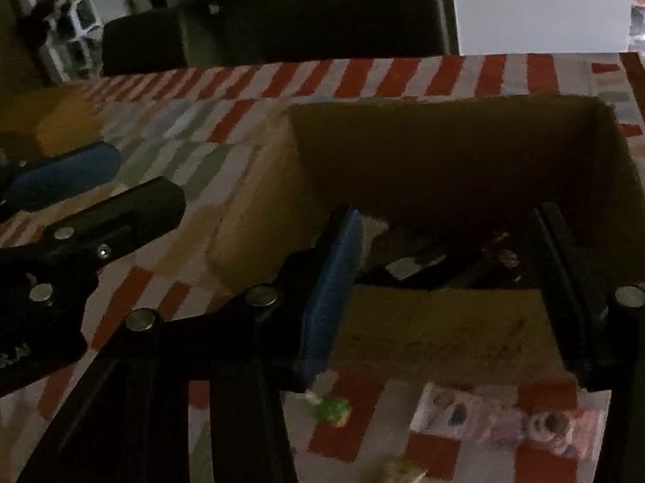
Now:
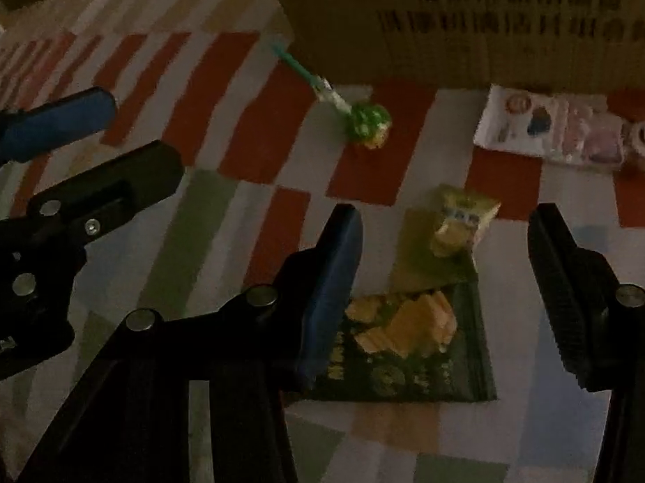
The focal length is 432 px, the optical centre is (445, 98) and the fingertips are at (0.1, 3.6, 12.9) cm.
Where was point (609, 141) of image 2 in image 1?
[510, 429]
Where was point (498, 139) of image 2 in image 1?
[427, 426]
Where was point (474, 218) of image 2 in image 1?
[407, 481]
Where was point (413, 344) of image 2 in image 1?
out of view
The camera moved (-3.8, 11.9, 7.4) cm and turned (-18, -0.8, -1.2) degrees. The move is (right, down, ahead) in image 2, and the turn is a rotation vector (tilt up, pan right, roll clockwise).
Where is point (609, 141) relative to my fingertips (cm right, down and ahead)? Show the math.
Same point in image 1: (510, 429)
Lens distortion: too large to triangulate
Depth: about 20.0 cm
Right of the camera: about 8.1 cm
Down from the camera: about 2.1 cm
Offset = (right, down, depth) - fingertips = (8.1, 2.1, 20.0) - (0.1, 3.6, 12.9) = (8.0, -1.5, 7.1) cm
If I closed now, would that point be between the fingertips? no
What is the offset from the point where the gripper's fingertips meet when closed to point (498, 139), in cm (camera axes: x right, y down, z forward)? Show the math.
Same point in image 1: (427, 426)
Lens distortion: too large to triangulate
Depth: about 21.0 cm
Right of the camera = (x - centre x) * depth / focal length = (498 - 445) * 21.0 / 432 = 2.6 cm
Down from the camera = (y - centre y) * depth / focal length = (139 - 98) * 21.0 / 432 = 2.0 cm
Offset = (right, down, depth) - fingertips = (2.6, 2.0, 21.0) - (0.1, 3.6, 12.9) = (2.5, -1.6, 8.1) cm
If I closed now, would that point be between the fingertips? no
